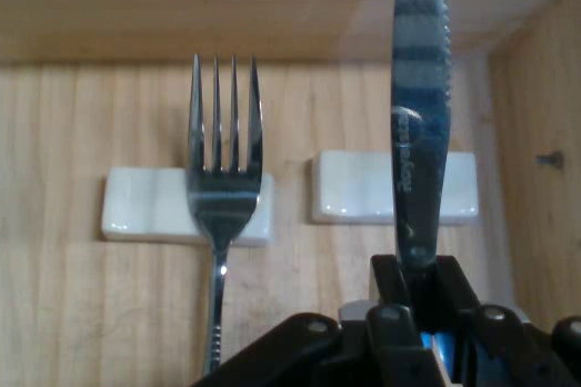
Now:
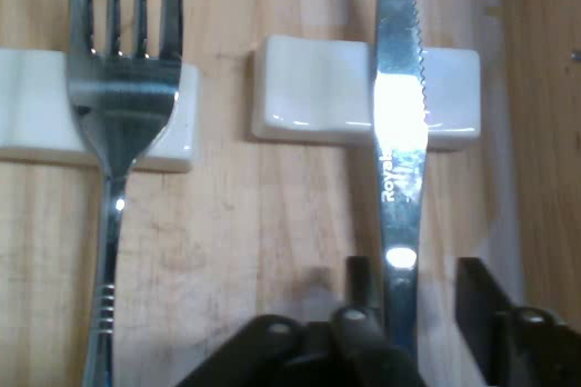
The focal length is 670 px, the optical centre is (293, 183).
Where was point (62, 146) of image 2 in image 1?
[184, 232]
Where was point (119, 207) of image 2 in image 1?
[223, 272]
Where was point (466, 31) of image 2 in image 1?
[465, 137]
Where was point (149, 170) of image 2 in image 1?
[240, 246]
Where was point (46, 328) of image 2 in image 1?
[172, 358]
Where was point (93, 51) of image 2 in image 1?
[204, 168]
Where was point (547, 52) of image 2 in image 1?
[525, 152]
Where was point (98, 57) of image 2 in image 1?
[207, 172]
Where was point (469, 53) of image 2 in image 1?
[467, 155]
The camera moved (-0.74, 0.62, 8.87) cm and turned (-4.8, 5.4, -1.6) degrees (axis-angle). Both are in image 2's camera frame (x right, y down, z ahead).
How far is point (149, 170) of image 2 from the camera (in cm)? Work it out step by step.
Same point in image 1: (240, 246)
Lens distortion: small
Corrected for the turn = (240, 246) rotated by (4.8, -5.4, 1.6) degrees = (175, 188)
Parallax in x = 175 - 149 = 26 px
Pixels from centre = 175 - 293 = -118 px
Depth = (focal length * move right - pixels from centre * move ahead) / parallax = (670 * (-0.74) - (-118) * 8.87) / 26 = (-495.8 - (-1046.66)) / 26 = 550.86 / 26 = 21.2 cm
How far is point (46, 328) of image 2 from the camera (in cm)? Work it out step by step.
Same point in image 1: (172, 358)
Lens distortion: small
Corrected for the turn = (172, 358) rotated by (4.8, -5.4, 1.6) degrees = (104, 298)
Parallax in x = 104 - 46 = 58 px
Pixels from centre = 104 - 293 = -189 px
Depth = (focal length * move right - pixels from centre * move ahead) / parallax = (670 * (-0.74) - (-189) * 8.87) / 58 = (-495.8 - (-1676.43)) / 58 = 1180.63 / 58 = 20.4 cm
